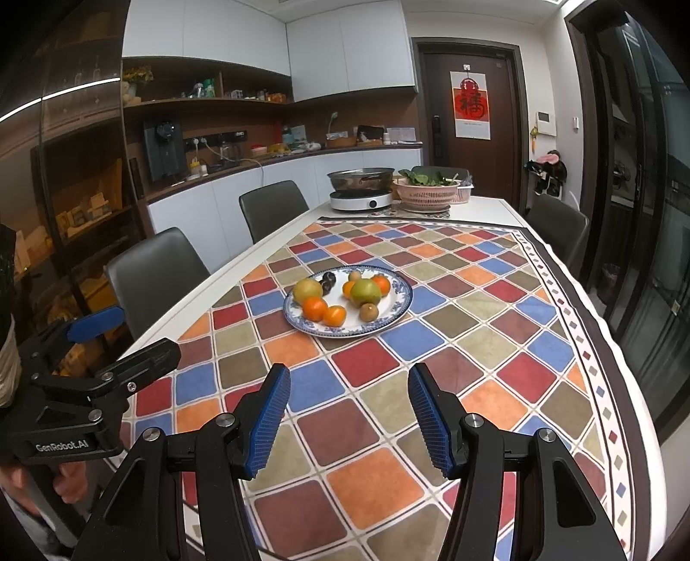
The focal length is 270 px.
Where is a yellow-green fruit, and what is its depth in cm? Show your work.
Pixel: (365, 291)
Edge pixels: (350, 294), (380, 289)
Size in pixels = sqrt((380 - 350)**2 + (294 - 289)**2) = 30 px
Real size ~ 4.5 cm
Depth = focal length * real size / size in pixels = 270 * 4.5 / 30 = 40.5 cm
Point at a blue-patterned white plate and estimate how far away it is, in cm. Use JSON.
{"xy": [396, 302], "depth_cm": 42.2}
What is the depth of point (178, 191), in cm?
92.4
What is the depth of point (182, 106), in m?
1.007
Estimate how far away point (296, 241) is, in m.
0.750
